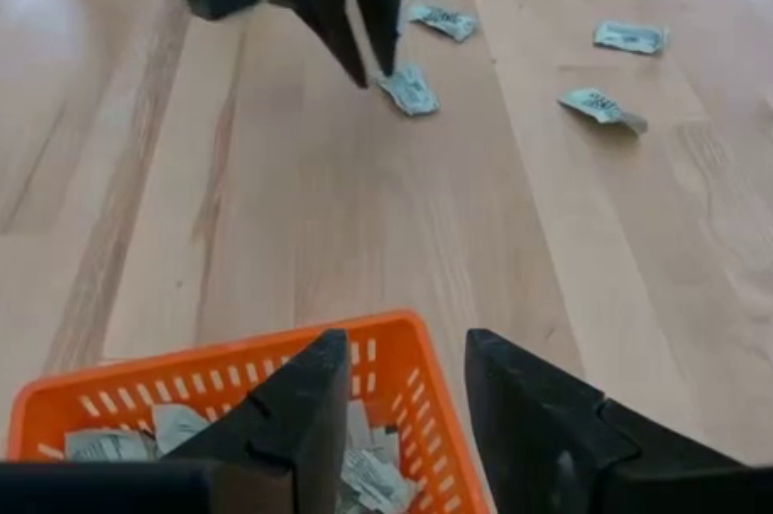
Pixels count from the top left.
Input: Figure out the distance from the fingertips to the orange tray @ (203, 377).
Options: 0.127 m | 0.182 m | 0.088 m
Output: 0.127 m
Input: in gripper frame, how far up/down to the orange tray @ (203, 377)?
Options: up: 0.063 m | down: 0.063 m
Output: down: 0.063 m
